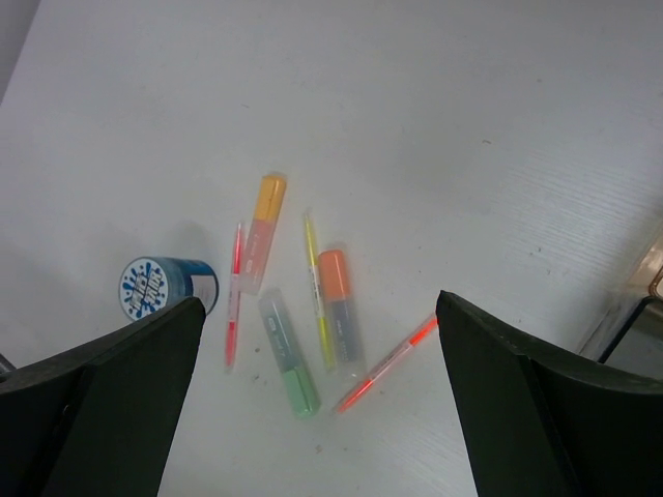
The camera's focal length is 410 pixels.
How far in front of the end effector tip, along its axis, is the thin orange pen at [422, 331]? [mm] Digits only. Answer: 90
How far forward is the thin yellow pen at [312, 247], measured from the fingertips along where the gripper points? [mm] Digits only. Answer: 171
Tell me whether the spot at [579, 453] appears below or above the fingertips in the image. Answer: below
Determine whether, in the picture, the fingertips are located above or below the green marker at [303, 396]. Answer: above
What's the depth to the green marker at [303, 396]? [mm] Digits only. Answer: 371
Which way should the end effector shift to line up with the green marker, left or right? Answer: left
